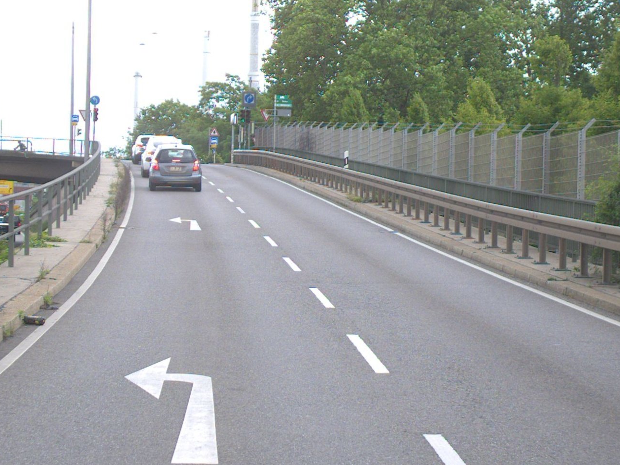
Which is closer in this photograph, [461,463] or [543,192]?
[461,463]

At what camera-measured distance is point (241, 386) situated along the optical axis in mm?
12291

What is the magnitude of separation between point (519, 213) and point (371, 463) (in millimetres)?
19495

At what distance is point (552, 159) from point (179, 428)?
69.7ft

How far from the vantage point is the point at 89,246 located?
27.8 metres

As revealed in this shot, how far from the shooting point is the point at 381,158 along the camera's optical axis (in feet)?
183

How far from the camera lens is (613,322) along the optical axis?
1830 cm

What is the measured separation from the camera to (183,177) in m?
55.3

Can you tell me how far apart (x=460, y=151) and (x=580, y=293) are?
1940cm

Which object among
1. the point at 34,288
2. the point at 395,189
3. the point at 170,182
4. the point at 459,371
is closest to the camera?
the point at 459,371

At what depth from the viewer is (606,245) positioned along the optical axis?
22.4 meters

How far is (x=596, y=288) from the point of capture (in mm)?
21596

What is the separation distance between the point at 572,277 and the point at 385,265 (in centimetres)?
404

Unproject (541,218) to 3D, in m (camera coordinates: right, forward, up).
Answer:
(3.74, 26.59, 0.23)

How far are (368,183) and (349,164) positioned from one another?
9.45 m

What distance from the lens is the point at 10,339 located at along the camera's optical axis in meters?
14.4

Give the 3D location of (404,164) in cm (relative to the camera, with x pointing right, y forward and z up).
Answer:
(286, 5018, 207)

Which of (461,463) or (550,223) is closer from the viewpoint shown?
(461,463)

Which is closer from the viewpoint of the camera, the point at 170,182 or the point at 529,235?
the point at 529,235

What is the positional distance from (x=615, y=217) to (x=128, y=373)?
11.8m

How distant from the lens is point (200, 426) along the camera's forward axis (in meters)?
10.4

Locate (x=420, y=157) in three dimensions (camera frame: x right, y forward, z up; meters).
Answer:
(3.19, 47.27, 2.14)

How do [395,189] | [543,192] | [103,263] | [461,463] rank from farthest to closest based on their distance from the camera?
[395,189]
[543,192]
[103,263]
[461,463]
